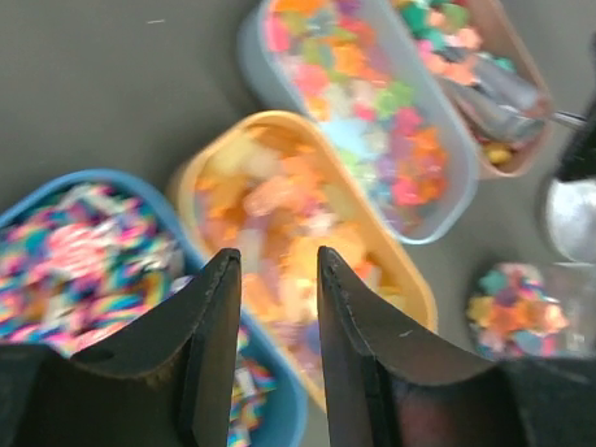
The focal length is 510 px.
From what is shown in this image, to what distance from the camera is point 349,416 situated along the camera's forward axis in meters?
0.077

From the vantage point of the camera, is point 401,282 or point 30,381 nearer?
point 30,381

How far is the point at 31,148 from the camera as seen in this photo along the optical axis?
25.9cm

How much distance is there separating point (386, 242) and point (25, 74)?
23.2cm

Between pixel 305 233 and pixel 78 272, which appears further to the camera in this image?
pixel 305 233

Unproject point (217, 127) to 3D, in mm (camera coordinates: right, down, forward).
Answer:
(-50, -59, 312)

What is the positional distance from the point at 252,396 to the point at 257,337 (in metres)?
0.039

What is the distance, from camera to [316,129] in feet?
0.977

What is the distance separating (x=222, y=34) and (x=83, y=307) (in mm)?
186

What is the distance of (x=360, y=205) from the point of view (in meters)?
0.320

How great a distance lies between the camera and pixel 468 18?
40.7cm

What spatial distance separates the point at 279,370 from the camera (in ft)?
0.962

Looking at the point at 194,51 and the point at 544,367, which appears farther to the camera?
the point at 194,51

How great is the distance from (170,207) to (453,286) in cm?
24.0

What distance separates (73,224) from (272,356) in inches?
5.12

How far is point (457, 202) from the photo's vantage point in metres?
0.359

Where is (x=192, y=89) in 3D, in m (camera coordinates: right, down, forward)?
(-0.065, -0.082, 0.305)

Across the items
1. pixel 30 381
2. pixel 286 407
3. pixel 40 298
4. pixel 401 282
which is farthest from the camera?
pixel 401 282

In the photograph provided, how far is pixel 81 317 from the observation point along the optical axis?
242 mm

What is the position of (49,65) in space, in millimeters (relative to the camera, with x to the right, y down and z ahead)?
(-135, -86, 264)

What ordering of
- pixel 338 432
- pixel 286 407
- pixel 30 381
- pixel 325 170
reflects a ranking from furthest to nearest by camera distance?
pixel 325 170 > pixel 286 407 > pixel 338 432 > pixel 30 381

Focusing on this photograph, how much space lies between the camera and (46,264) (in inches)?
8.70

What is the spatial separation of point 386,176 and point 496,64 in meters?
0.130
